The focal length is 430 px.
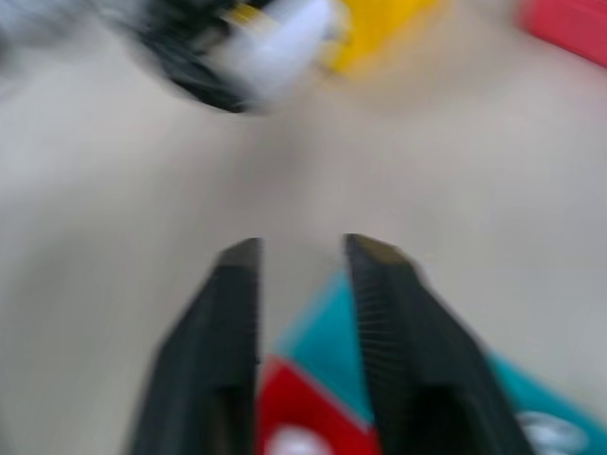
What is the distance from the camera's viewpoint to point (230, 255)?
84 mm

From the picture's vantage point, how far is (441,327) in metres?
0.07

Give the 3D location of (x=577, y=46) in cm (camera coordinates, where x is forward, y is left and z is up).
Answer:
(35.6, -22.6, 15.0)

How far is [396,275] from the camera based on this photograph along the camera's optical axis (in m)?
0.07

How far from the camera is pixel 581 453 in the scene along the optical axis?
19.3cm

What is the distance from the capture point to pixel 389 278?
74 mm

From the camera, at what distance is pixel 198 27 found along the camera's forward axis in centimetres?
19.5

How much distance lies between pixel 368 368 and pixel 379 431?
10mm

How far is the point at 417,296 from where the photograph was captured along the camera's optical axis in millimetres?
72

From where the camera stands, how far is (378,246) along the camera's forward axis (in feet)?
0.29

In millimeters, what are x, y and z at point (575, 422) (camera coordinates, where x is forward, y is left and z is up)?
(199, -123, -88)

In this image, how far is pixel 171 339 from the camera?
0.07 metres

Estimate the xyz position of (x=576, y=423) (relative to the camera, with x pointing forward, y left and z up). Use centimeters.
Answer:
(19.9, -12.3, -8.8)
